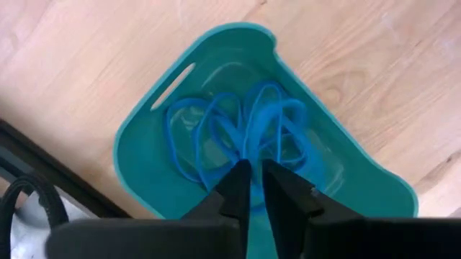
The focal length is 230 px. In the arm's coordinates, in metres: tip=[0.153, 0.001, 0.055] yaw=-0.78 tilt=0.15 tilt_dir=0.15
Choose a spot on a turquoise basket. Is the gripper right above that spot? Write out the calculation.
Turquoise basket: at (144, 158)
Spot straight below the gripper: (242, 146)
Gap right in the picture ≈ -0.058 m
Gap up in the picture ≈ -0.003 m
Picture right, in the arm's axes = (cos(yaw), sin(yaw)) = (cos(-0.78), sin(-0.78)) = (0.711, -0.703)
Picture up, in the arm's axes = (-sin(yaw), cos(yaw)) = (0.703, 0.711)
Move = gap right × picture right + gap up × picture up = -0.058 × (0.711, -0.703) + (-0.003) × (0.703, 0.711) = (-0.043, 0.039) m
New position = tip + move = (0.153, 0.001) + (-0.043, 0.039) = (0.110, 0.040) m
Distance to move = √((-0.043)² + 0.039²) = 0.058 m
Lined up (within 0.02 m)? 0.058 ≥ 0.02, so no
